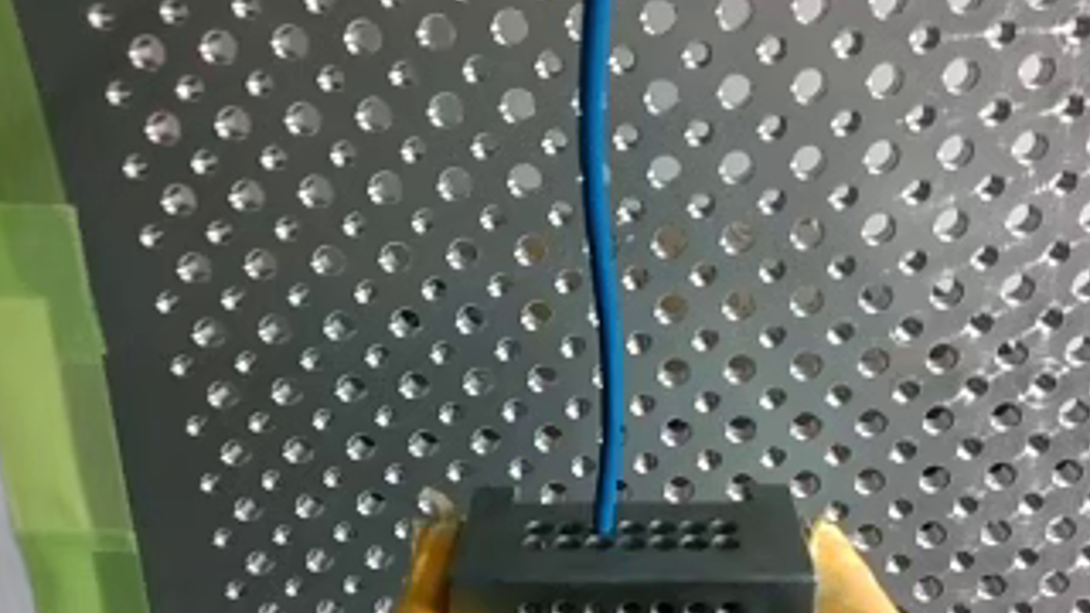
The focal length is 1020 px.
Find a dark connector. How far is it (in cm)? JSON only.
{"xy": [638, 553], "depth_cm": 12.1}
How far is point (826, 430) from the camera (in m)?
0.319
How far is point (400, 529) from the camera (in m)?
0.338
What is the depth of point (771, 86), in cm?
28.0
